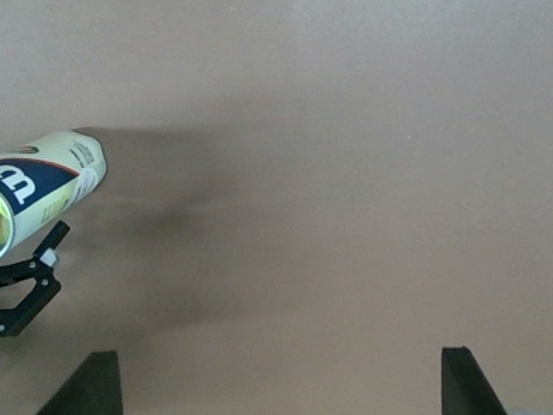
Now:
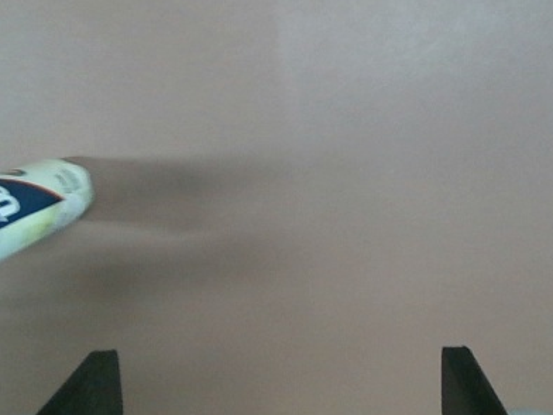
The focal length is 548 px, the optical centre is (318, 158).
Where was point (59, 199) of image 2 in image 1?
[75, 175]
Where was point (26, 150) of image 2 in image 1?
[33, 121]
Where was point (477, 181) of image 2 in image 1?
[496, 144]
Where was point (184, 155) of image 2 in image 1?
[197, 124]
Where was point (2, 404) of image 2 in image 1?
[28, 369]
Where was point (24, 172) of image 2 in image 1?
[38, 149]
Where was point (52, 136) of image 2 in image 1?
[61, 106]
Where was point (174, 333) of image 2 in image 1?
[193, 299]
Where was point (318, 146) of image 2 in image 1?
[334, 111]
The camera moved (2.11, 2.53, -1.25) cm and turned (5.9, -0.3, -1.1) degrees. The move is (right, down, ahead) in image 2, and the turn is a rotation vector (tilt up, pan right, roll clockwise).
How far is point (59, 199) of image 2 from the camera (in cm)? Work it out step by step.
In image 1: (75, 175)
Lens distortion: small
With the camera's turn undone = (75, 175) rotated by (-5.9, 0.3, 1.1) degrees = (76, 227)
Shift in y = 227 - 199 = 28 px
Pixels from centre = 227 - 158 = 69 px
Depth = (focal length × move down - pixels from centre × move ahead) / shift = (548 × 2.53 - 69 × (-1.25)) / 28 = (1386.44 - (-86.25)) / 28 = 1472.69 / 28 = 52.6 cm
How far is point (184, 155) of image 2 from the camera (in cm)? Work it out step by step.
In image 1: (197, 124)
Lens distortion: small
With the camera's turn undone = (197, 124) rotated by (-5.9, 0.3, 1.1) degrees = (200, 178)
Shift in y = 178 - 155 = 23 px
Pixels from centre = 178 - 158 = 20 px
Depth = (focal length × move down - pixels from centre × move ahead) / shift = (548 × 2.53 - 20 × (-1.25)) / 23 = (1386.44 - (-25)) / 23 = 1411.44 / 23 = 61.4 cm
